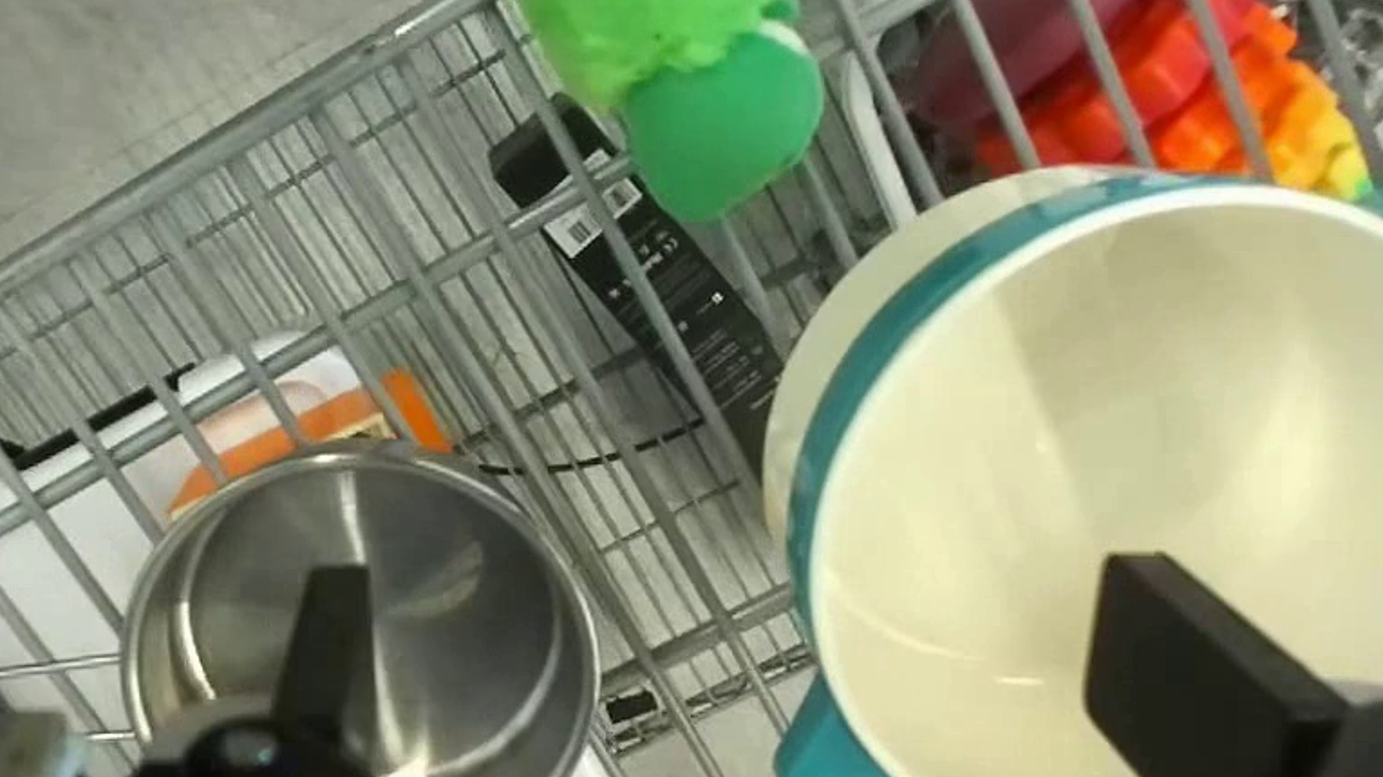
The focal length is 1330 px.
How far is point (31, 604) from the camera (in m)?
0.318
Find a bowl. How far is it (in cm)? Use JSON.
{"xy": [1152, 396], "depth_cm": 28.6}
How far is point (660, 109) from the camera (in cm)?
26.0
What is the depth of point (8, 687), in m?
0.324
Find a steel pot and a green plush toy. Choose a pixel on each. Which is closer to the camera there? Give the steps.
Steel pot: pixel (474, 586), depth: about 29.8 cm
Green plush toy: pixel (673, 18), depth: about 25.0 cm
Compare the depths: 25.0 < 29.8
Closer: green plush toy
